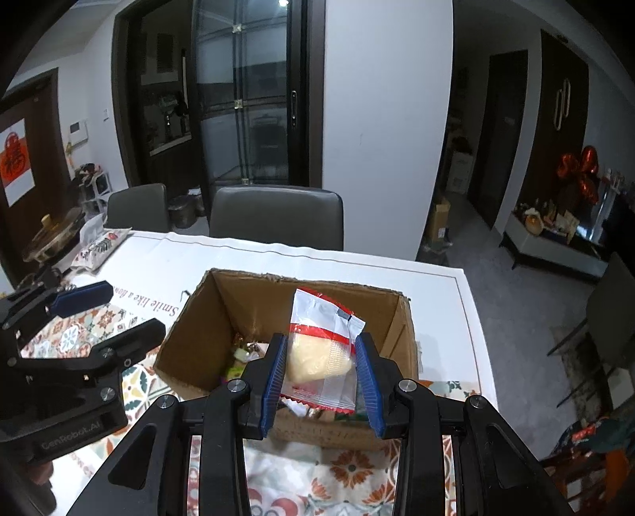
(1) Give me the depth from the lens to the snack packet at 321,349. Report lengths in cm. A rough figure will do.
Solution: 12 centimeters
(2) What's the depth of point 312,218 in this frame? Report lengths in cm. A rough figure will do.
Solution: 59 centimeters
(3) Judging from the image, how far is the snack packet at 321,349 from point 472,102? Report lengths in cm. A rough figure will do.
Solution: 374 centimeters
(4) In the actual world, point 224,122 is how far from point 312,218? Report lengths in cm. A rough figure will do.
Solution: 112 centimeters
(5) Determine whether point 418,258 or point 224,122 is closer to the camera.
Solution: point 224,122
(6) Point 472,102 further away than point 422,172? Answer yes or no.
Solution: yes
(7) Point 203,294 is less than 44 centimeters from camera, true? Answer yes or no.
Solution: yes
